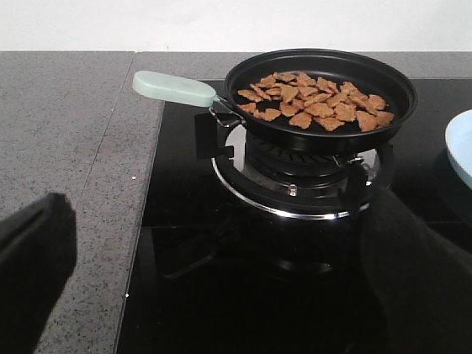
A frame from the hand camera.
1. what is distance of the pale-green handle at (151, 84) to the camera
Somewhere near 0.302m.
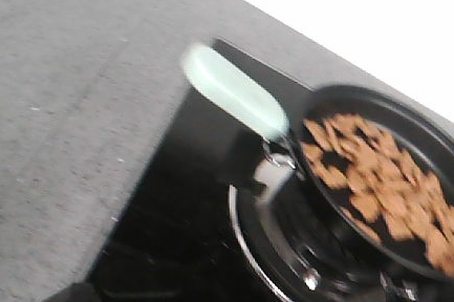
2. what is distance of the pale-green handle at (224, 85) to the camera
Somewhere near 0.260m.
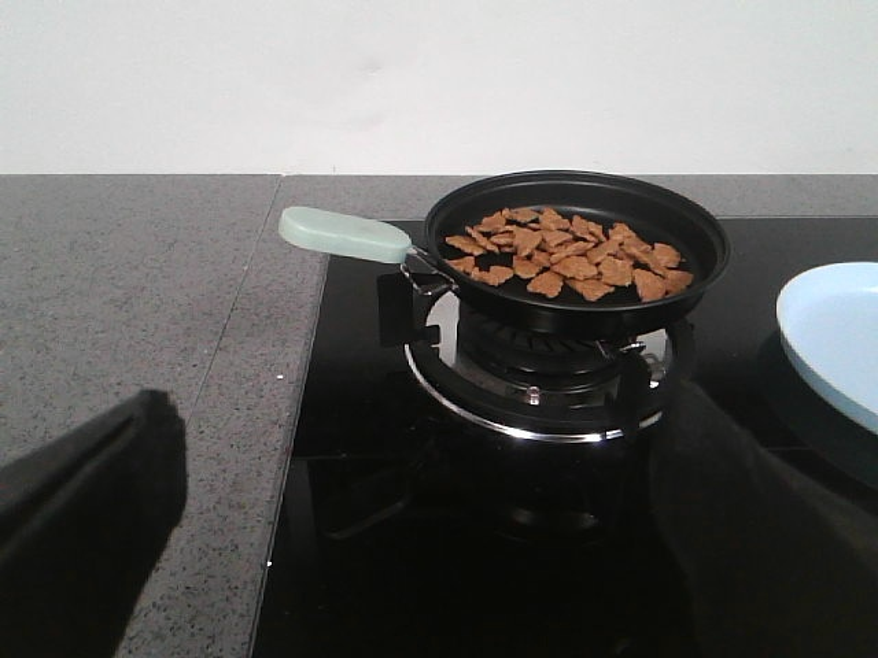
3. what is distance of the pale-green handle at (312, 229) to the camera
Somewhere near 0.312m.
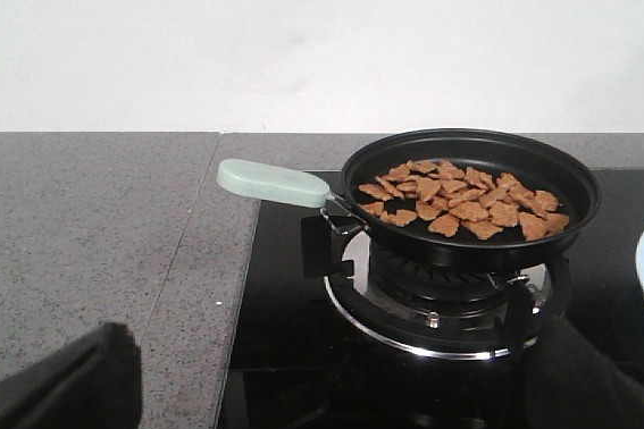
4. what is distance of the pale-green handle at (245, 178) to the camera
Somewhere near 0.302m.
